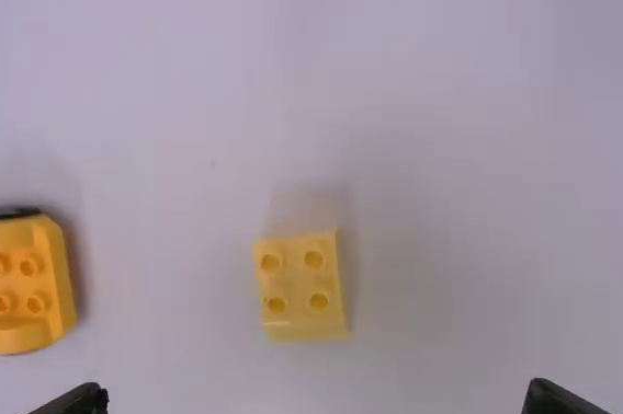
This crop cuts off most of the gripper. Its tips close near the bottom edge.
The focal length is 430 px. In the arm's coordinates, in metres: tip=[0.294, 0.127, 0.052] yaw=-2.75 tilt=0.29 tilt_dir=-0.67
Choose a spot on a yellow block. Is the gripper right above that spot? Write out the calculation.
Yellow block: at (303, 287)
Where the gripper would land: (342, 307)
Offset right in the image ≈ -0.014 m
Offset up in the image ≈ 0.007 m
Image right, in the arm's axes = (cos(yaw), sin(yaw)) = (cos(-2.75), sin(-2.75)) = (-0.924, -0.382)
Image up, in the arm's axes = (-sin(yaw), cos(yaw)) = (0.382, -0.924)
Move = offset right × image right + offset up × image up = -0.014 × (-0.924, -0.382) + 0.007 × (0.382, -0.924) = (0.016, -0.001) m
Target = tip + move = (0.294, 0.127) + (0.016, -0.001) = (0.310, 0.126) m
Length of the move = √(0.016² + (-0.001)²) = 0.016 m
Lined up (within 0.02 m)? 0.016 < 0.02, so yes
